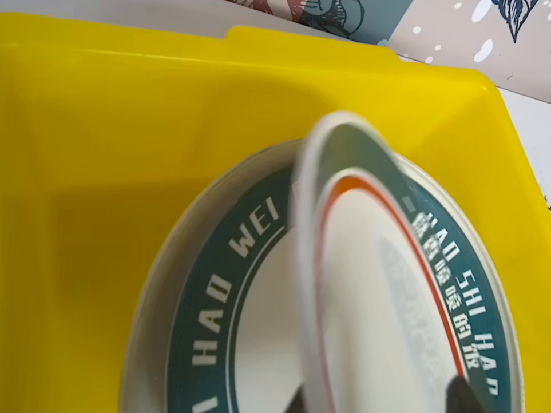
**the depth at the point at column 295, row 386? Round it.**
roughly 17 centimetres

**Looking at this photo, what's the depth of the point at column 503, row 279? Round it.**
roughly 22 centimetres

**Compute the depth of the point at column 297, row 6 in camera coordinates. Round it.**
roughly 32 centimetres

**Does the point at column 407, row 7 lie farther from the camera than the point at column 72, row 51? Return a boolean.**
true

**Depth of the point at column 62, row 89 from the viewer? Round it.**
roughly 15 centimetres

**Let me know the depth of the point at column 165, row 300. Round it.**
roughly 15 centimetres

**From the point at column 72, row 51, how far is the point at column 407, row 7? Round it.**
roughly 28 centimetres

